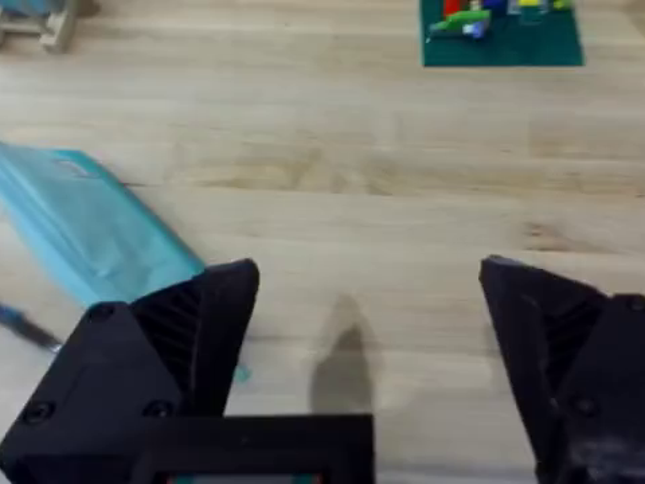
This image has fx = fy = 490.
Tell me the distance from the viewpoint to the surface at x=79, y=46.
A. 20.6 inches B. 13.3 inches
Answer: A
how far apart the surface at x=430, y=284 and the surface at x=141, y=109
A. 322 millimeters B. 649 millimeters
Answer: A
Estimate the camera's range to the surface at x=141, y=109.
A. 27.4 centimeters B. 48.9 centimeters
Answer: B
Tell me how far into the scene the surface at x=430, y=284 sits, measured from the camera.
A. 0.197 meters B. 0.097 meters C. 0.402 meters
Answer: C
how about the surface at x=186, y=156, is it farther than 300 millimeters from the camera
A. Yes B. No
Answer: A
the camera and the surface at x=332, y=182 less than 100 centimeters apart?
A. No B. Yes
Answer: B
